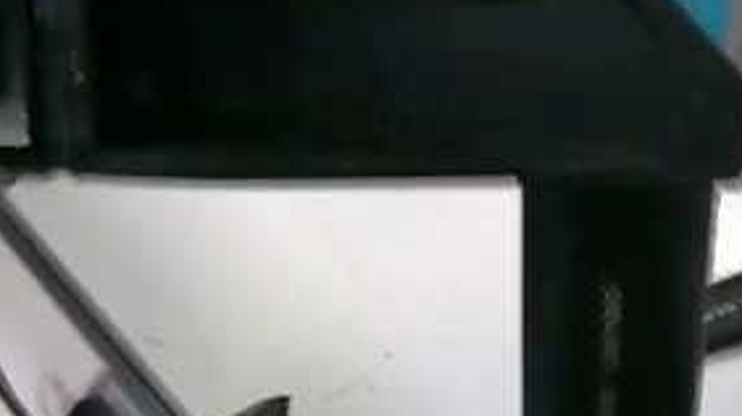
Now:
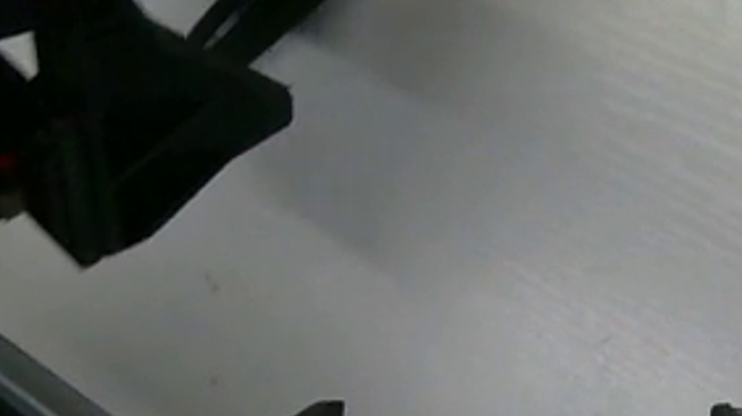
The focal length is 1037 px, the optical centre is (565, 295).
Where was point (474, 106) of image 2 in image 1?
out of view
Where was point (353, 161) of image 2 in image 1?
out of view
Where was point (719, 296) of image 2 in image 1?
out of view
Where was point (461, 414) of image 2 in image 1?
out of view
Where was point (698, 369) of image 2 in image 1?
out of view
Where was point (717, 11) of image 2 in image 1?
out of view
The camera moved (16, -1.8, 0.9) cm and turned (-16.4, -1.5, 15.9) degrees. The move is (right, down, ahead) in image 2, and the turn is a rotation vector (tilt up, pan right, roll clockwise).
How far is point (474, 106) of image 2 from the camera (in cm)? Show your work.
Match in image 1: out of view, so can't triangulate
Depth ≈ 33.6 cm
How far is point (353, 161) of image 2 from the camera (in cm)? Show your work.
Match in image 1: out of view, so can't triangulate
Depth ≈ 36.1 cm
